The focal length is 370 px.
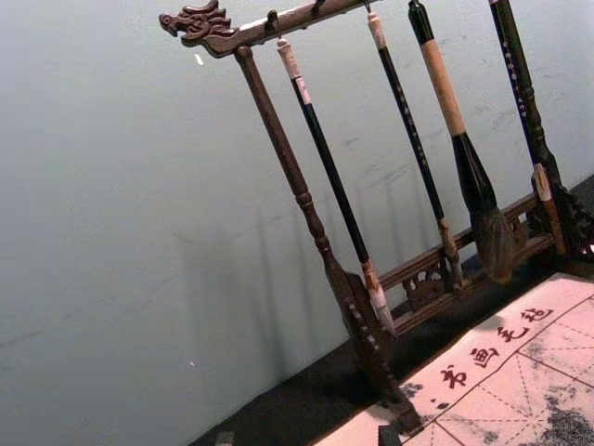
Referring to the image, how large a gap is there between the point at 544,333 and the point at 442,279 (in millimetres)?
71

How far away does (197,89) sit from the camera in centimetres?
31.0

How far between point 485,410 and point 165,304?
26.7 cm

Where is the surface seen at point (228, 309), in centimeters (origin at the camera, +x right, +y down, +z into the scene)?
(-6.6, 8.7, 34.5)

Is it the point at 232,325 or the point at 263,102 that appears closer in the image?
the point at 263,102

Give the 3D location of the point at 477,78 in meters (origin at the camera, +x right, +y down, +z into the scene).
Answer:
(0.196, -0.152, 0.397)

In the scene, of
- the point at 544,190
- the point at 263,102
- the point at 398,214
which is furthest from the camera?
the point at 398,214

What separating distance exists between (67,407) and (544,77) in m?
0.614

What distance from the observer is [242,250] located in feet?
1.138

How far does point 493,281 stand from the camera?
268mm

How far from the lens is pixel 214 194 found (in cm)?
33.6

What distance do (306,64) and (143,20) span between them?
140mm

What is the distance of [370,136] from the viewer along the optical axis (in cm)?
35.9

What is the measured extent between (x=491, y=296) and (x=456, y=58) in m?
0.253

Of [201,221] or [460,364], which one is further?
[201,221]

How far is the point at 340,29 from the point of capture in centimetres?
33.8

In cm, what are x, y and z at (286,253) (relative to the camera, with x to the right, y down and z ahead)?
(-1.2, 3.4, 35.1)

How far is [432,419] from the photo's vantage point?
0.226 meters

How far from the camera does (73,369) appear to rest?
0.324m

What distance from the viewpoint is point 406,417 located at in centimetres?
23.0

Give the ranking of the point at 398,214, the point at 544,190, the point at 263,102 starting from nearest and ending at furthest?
the point at 263,102, the point at 544,190, the point at 398,214

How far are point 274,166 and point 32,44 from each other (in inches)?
8.25

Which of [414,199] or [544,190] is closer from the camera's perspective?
[544,190]
